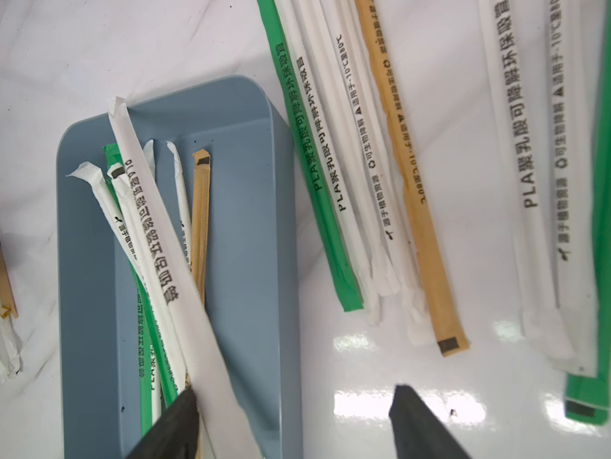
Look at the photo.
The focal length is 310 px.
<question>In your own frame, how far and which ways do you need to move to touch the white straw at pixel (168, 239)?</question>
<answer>left 4.7 centimetres / up 3.8 centimetres / forward 3.8 centimetres</answer>
